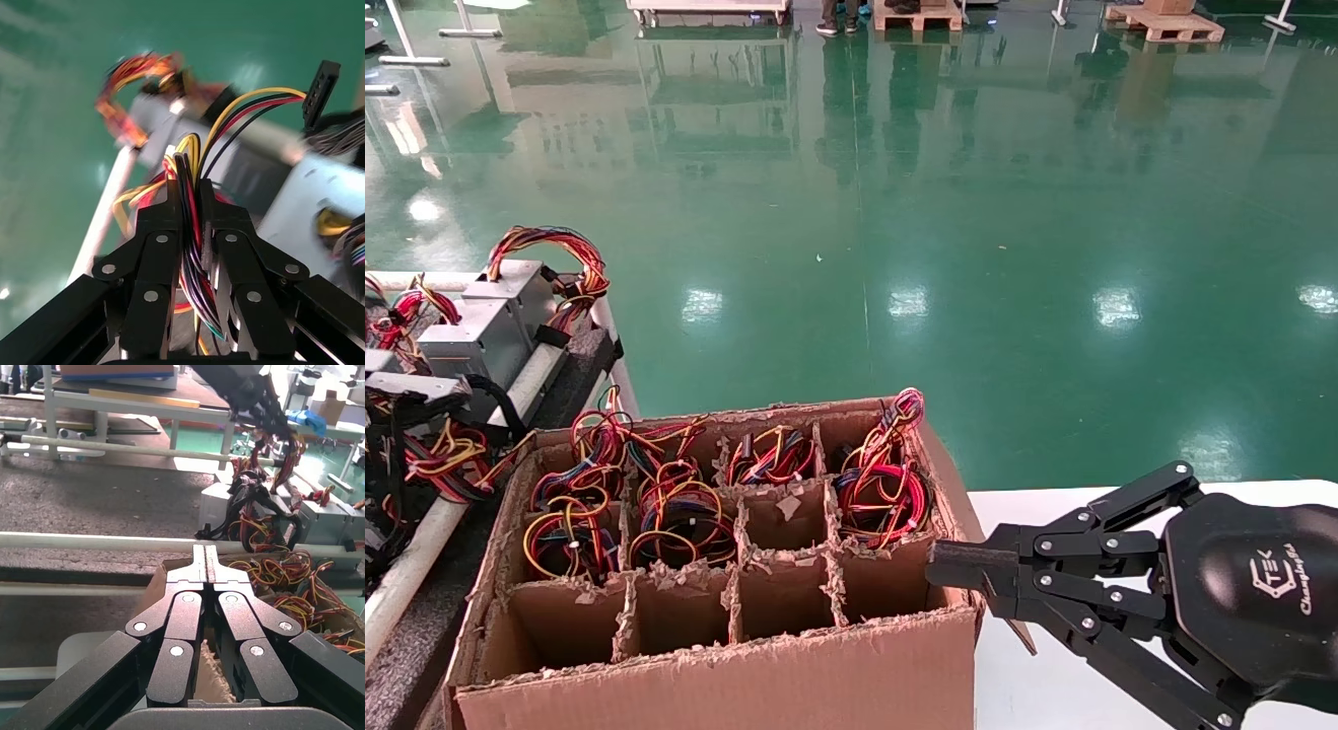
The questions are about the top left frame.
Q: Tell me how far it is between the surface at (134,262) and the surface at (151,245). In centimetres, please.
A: 1.0 centimeters
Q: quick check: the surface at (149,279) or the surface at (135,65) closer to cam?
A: the surface at (149,279)
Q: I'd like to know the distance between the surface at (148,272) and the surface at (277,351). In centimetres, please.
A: 4.1 centimeters
